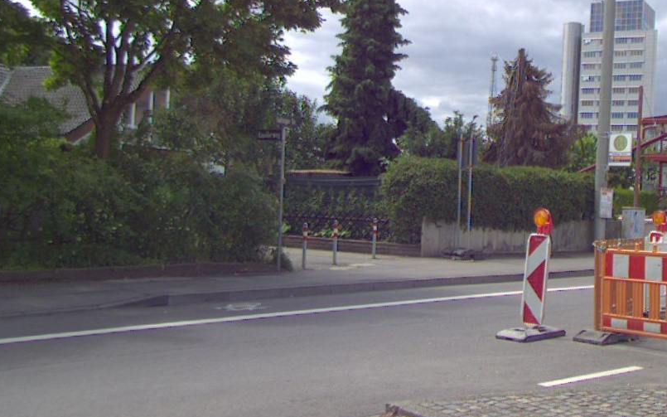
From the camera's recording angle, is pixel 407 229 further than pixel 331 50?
No

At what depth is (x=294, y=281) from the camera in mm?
13608

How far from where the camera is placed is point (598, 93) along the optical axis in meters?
23.3

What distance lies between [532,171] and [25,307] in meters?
14.7

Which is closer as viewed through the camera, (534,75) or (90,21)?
(90,21)

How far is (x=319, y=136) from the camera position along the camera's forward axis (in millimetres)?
27115

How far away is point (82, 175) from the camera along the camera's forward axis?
1338 cm

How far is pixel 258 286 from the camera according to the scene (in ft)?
43.1

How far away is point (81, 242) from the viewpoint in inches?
592

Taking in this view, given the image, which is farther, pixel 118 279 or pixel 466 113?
pixel 466 113

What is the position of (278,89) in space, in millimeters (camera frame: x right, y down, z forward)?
(-1737, -3753, 27063)

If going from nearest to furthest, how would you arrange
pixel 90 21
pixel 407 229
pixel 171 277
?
1. pixel 171 277
2. pixel 90 21
3. pixel 407 229

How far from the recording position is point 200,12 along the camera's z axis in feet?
45.1

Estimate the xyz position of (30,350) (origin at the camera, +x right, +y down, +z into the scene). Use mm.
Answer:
(-2890, 1308, 8189)

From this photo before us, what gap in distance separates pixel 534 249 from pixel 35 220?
10.9 meters

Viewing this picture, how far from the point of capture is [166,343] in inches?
333

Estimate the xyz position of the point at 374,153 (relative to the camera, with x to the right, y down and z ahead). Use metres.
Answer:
(1.34, -1.65, 25.77)

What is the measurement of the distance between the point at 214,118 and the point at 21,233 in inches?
454

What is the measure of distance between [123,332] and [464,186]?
13.0 m

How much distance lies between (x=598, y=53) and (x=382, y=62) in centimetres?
669

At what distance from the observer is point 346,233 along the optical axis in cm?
2193

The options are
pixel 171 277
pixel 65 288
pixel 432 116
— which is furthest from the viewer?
pixel 432 116

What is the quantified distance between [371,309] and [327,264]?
5867 mm
